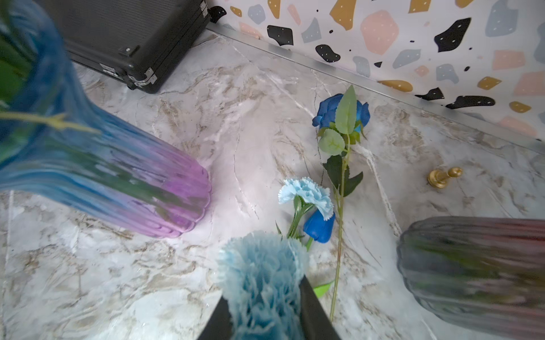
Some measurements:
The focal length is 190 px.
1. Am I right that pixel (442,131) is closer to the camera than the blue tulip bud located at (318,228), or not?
no
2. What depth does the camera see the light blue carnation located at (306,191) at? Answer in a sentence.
The light blue carnation located at (306,191) appears at a camera distance of 22.2 cm.
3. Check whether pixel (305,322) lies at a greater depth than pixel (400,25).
no
